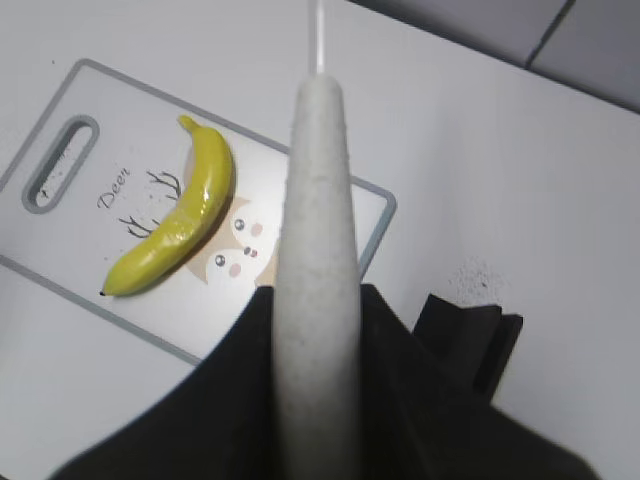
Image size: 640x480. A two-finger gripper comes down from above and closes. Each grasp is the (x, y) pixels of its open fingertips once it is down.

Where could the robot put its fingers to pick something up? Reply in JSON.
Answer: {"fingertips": [[165, 208], [229, 228]]}

